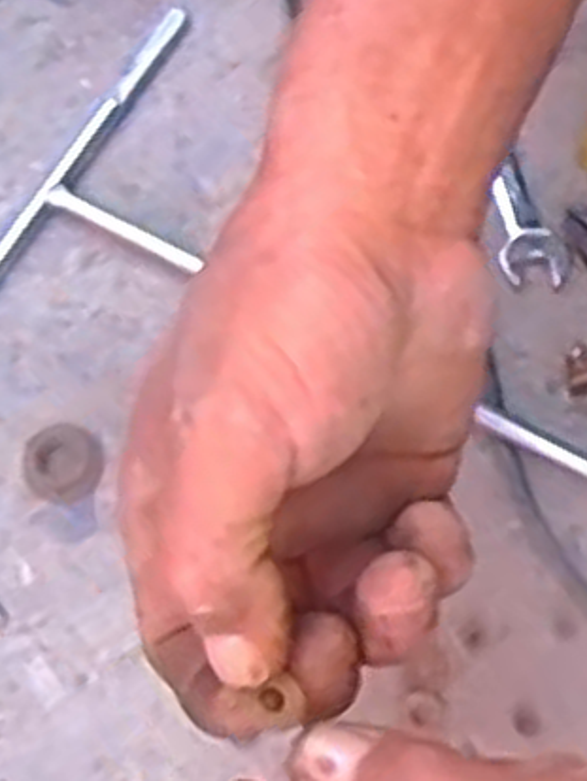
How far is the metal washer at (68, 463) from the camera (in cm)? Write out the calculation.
Endpoints: (21, 463), (105, 463)
True size ≈ 2.8 cm
Size in the image = 105 - 21 = 84 px
Focal length ≈ 1320 px
Distance from the camera = focal length · true size / size in the image = 1320 · 2.8 / 84 = 44.0 cm
